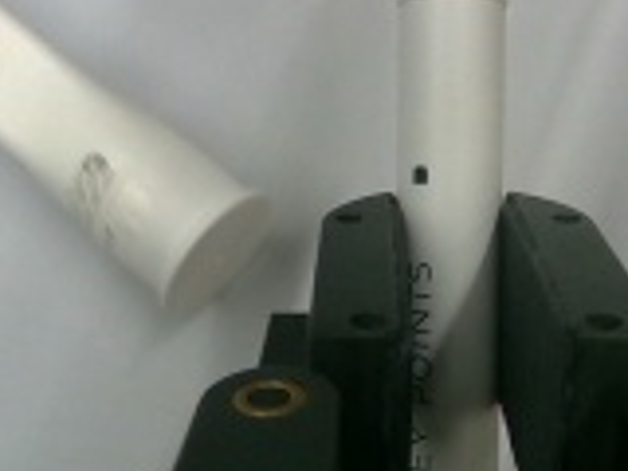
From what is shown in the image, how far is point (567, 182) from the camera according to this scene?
159mm

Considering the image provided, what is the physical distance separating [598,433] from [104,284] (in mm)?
117

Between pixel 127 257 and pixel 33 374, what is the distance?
39 millimetres

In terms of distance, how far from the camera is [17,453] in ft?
0.549

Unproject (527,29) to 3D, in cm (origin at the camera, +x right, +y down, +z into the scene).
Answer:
(4.2, -4.0, 16.6)

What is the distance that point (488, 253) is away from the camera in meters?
0.091

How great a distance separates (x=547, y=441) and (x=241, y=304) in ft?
0.308

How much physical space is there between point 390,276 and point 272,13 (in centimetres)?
10.6

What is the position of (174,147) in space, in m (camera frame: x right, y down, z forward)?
(-0.024, -0.015, 0.151)

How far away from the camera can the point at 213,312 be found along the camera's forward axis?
0.545ft

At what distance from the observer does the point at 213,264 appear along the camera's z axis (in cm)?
15.3

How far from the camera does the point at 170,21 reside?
0.587 feet

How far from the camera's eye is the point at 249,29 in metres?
0.176

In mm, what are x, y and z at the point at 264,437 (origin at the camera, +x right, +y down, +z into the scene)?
(-4, 17, 69)

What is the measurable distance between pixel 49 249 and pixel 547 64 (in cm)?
10.4

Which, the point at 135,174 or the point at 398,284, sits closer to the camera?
the point at 398,284

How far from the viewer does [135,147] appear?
0.149m

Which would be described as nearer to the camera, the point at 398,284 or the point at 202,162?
the point at 398,284

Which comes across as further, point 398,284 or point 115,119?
point 115,119

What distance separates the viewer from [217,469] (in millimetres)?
66
